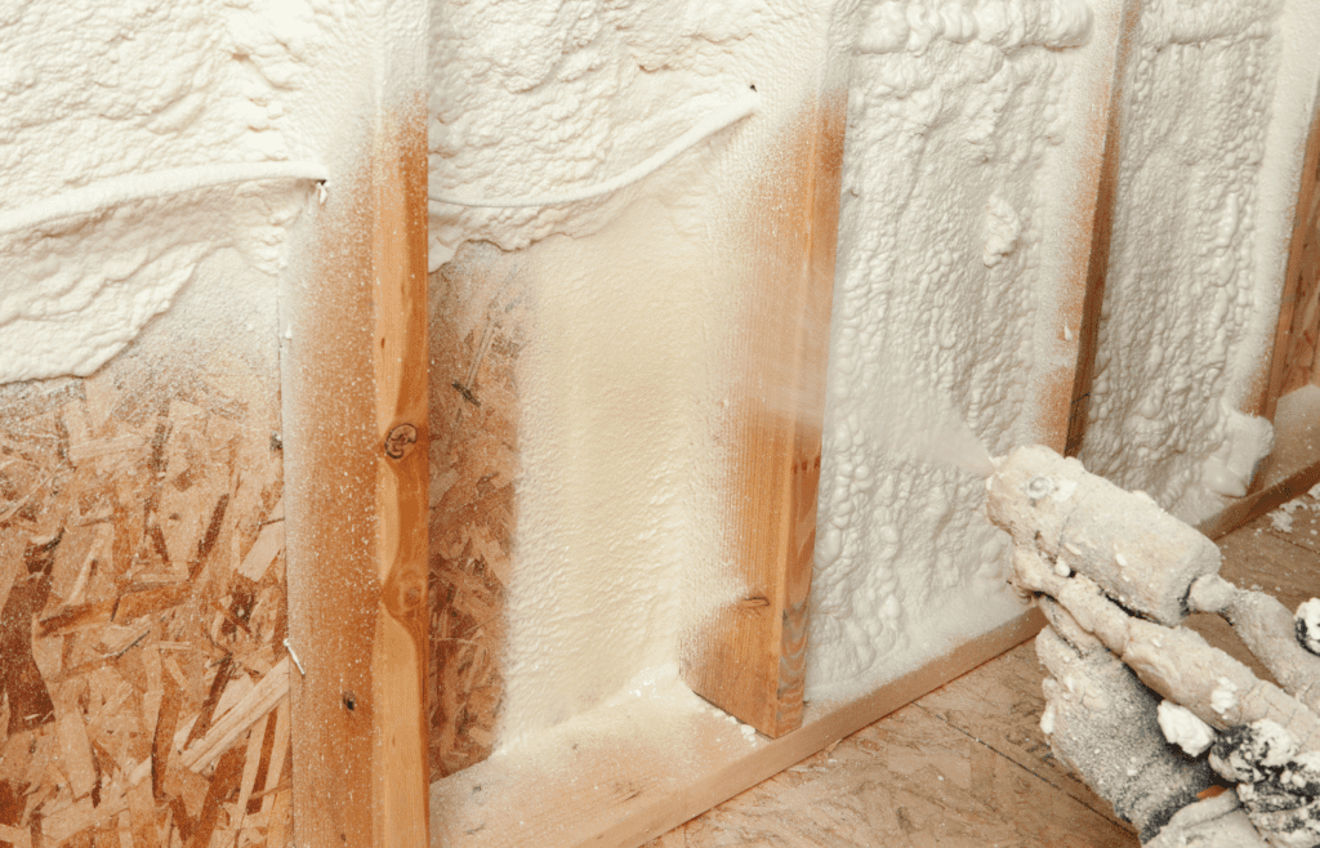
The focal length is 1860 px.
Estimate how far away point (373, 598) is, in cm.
146.3
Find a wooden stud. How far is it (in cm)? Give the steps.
Pixel: (777, 429)
Edge pixels: (752, 724), (810, 107)
Size in pixels = sqrt((810 - 752)^2 + (724 - 107)^2) = 620 px
Actual size ≈ 58.0 cm
Depth = focal length * actual size / size in pixels = 1860 * 58.0 / 620 = 174.0 cm
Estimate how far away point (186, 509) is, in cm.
147.8
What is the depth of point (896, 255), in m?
1.795
